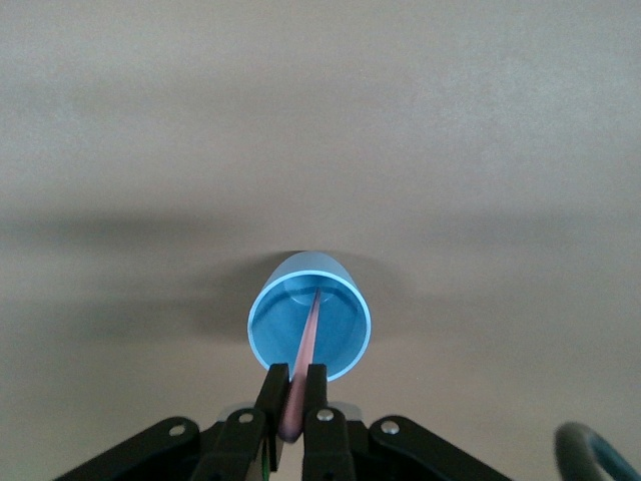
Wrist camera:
The chopstick located at <305, 362> is at a depth of 16.5 cm.
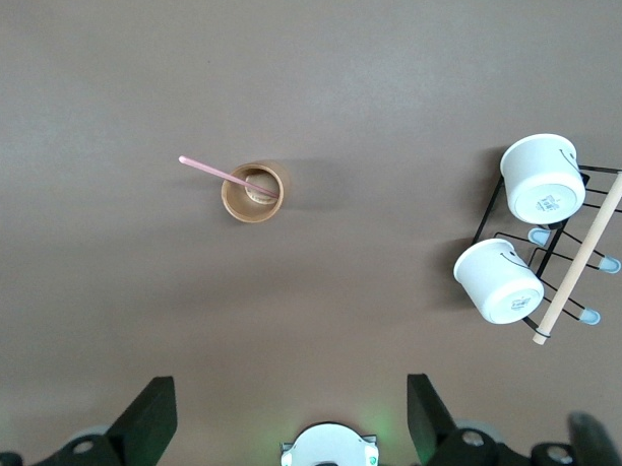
The spot at pixel <226, 12> is at a depth of 58.2 cm.
